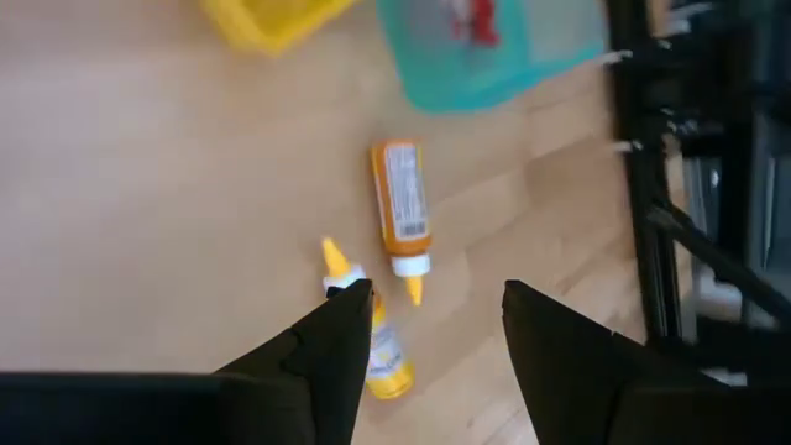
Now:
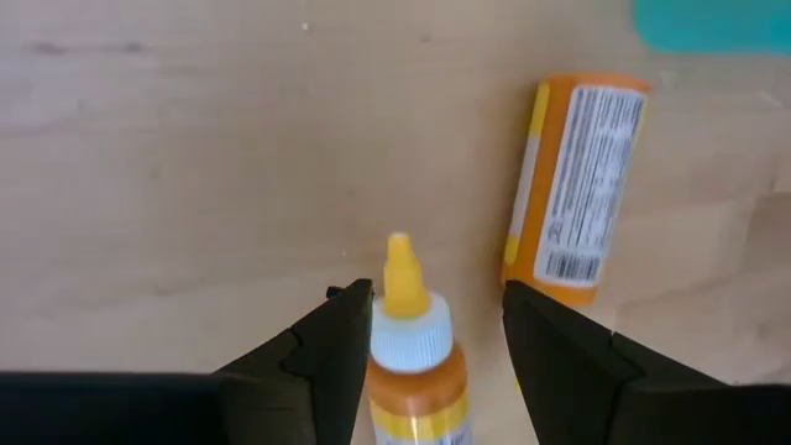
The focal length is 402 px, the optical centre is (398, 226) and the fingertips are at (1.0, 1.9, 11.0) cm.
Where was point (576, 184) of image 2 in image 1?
[399, 191]
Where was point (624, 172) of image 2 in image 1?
[419, 180]
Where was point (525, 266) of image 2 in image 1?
[391, 236]
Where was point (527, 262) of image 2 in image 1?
[391, 234]
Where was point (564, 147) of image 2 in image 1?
[388, 176]
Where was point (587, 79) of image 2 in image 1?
[388, 144]
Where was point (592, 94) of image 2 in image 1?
[392, 149]
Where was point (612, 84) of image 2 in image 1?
[400, 142]
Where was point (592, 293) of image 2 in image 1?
[428, 239]
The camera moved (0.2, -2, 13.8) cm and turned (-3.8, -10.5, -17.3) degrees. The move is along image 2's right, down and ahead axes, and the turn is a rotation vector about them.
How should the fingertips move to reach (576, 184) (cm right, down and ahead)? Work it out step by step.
Match in image 1: (399, 191)
Lens distortion: small
With the camera's turn undone = (399, 191) rotated by (3.8, 10.5, 17.3) degrees = (488, 177)
Shift in x = 488 − 576 = -88 px
Pixels from centre = 488 − 398 = 90 px
Depth = (focal length × move right − pixels from centre × move ahead) / shift = (402 × 0.2 − 90 × 13.8) / (-88) = (80.4 − 1242) / (-88) = -1161.6 / (-88) = 13.2 cm
Right of the camera = (x − centre x) × depth / focal length = (576 − 398) × 13.2 / 402 = 5.8 cm
Down from the camera = (y − centre y) × depth / focal length = (184 − 226) × 13.2 / 402 = -1.4 cm
Offset = (right, down, depth) − fingertips = (5.8, -1.4, 13.2) − (1.0, 1.9, 11.0) = (4.8, -3.3, 2.2) cm
If I closed now, would that point be between the fingertips? no
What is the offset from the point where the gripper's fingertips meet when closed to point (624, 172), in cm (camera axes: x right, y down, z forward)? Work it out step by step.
Match in image 1: (419, 180)
Lens distortion: small
With the camera's turn undone = (419, 180) rotated by (3.8, 10.5, 17.3) degrees = (511, 171)
Shift in x = 511 − 624 = -113 px
Pixels from centre = 511 − 398 = 113 px
Depth = (focal length × move right − pixels from centre × move ahead) / shift = (402 × 0.2 − 113 × 13.8) / (-113) = (80.4 − 1559.4) / (-113) = -1479 / (-113) = 13.1 cm
Right of the camera = (x − centre x) × depth / focal length = (624 − 398) × 13.1 / 402 = 7.4 cm
Down from the camera = (y − centre y) × depth / focal length = (172 − 226) × 13.1 / 402 = -1.8 cm
Offset = (right, down, depth) − fingertips = (7.4, -1.8, 13.1) − (1.0, 1.9, 11.0) = (6.4, -3.7, 2.1) cm
If I closed now, would that point be between the fingertips? no
